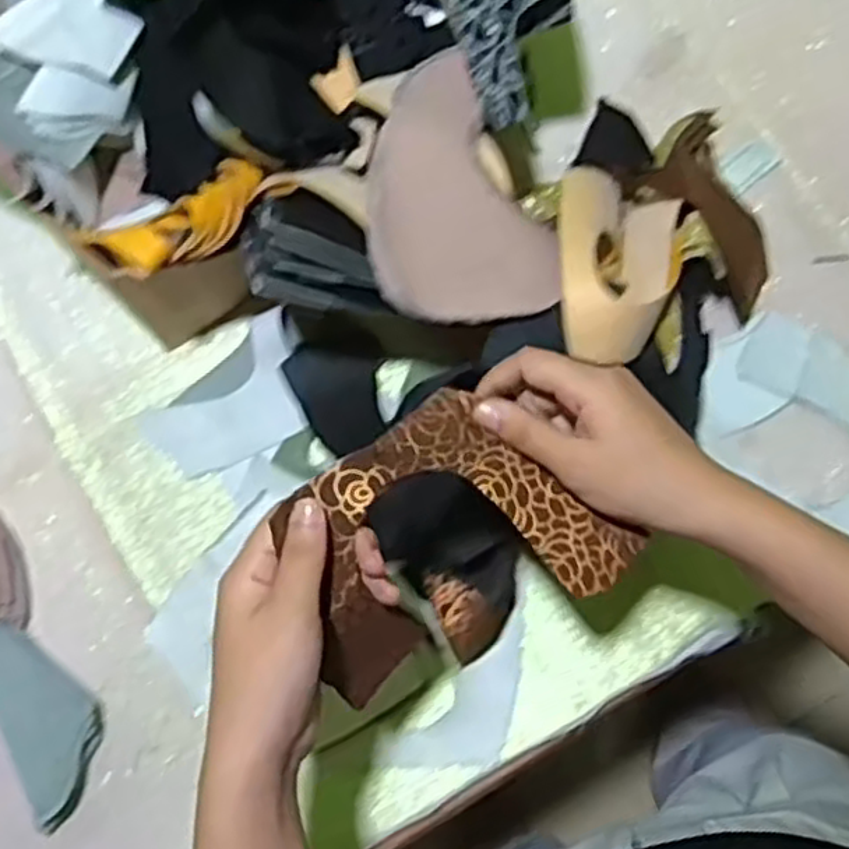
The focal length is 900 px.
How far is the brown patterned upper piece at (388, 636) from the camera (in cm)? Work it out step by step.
Edge pixels: (324, 679), (638, 530)
Actual size ≈ 16.3 cm
Apparent size = √((638 − 324)² + (679 − 530)²) = 348 px
Depth = focal length × actual size ÷ apparent size = 900 × 16.3 ÷ 348 = 42.2 cm
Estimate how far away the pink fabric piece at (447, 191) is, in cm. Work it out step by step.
Edge pixels: (406, 74), (531, 316)
Actual size ≈ 15.4 cm
Apparent size = √((531 − 406)² + (316 − 74)²) = 272 px
Depth = focal length × actual size ÷ apparent size = 900 × 15.4 ÷ 272 = 51.0 cm
